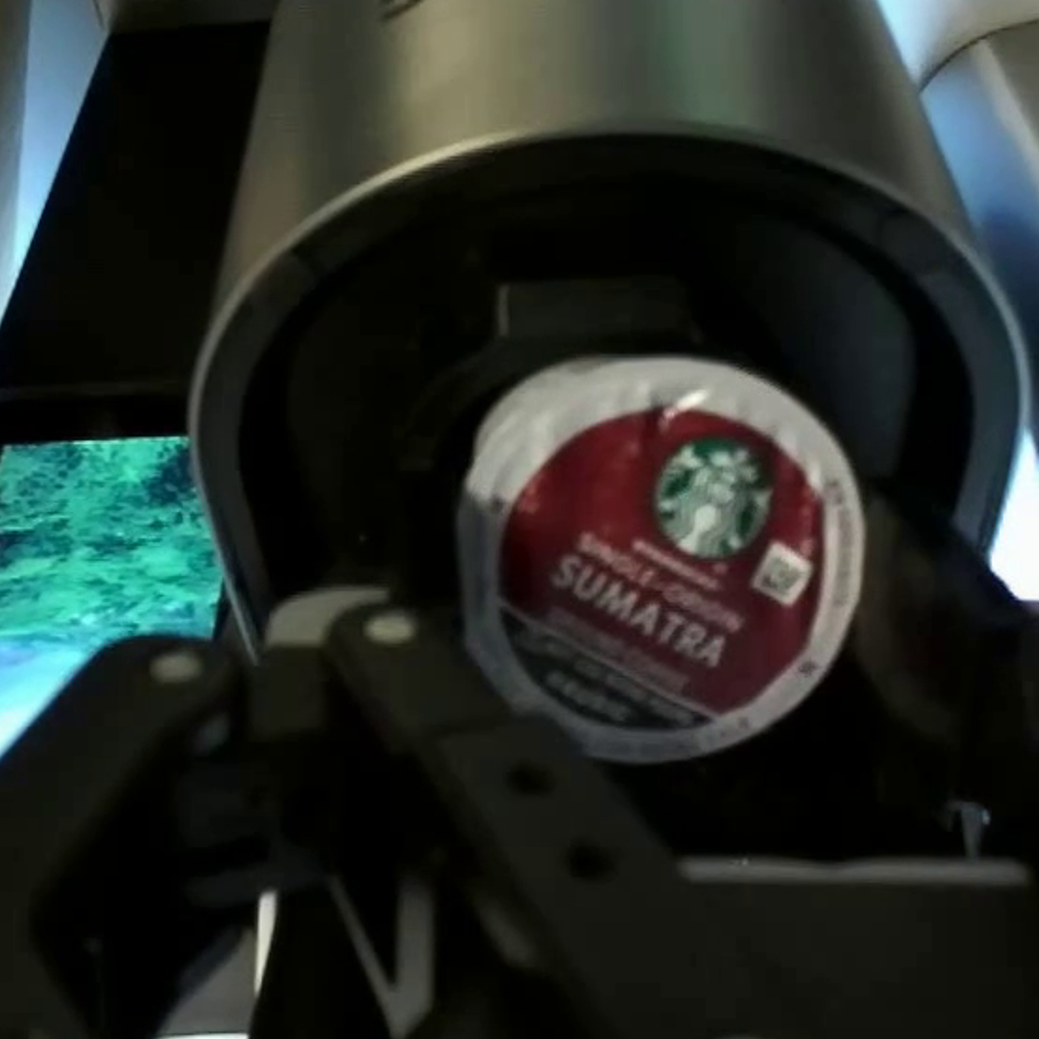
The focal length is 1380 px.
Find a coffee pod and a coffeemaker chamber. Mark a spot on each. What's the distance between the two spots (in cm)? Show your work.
Coffee pod: pixel (663, 561), depth ≈ 15.1 cm
Coffeemaker chamber: pixel (849, 337), depth ≈ 18.2 cm
Gap in the image plane ≈ 4.0 cm
Depth gap = 18.2 - 15.1 = 3.1 cm
Straight-line distance = √(gap in the image plane² + depth gap²) = √(4.0² + 3.1²) = 5.1 cm
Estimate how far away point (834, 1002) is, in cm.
8.4
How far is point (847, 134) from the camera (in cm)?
16.7
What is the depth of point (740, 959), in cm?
7.7
